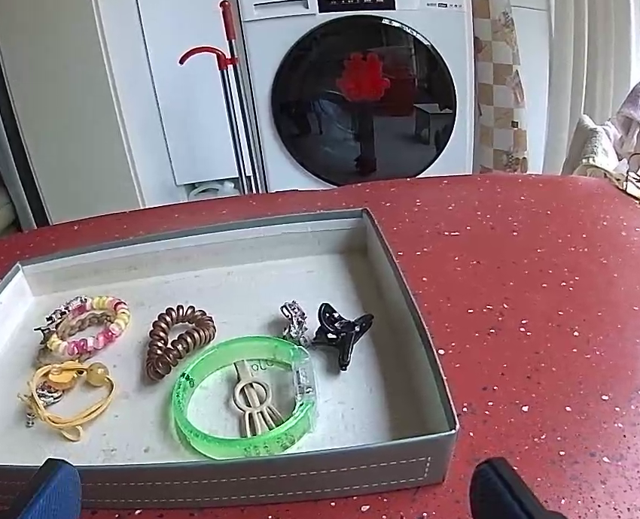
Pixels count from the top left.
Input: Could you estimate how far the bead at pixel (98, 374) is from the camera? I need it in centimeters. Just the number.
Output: 23.7
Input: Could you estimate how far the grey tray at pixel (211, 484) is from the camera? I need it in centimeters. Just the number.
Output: 16.4
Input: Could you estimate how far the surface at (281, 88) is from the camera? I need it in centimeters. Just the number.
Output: 116.4
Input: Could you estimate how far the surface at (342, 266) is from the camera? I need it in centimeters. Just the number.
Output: 33.5
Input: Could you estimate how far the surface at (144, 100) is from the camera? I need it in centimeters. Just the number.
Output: 107.2
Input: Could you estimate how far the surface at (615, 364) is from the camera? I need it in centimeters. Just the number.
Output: 23.1
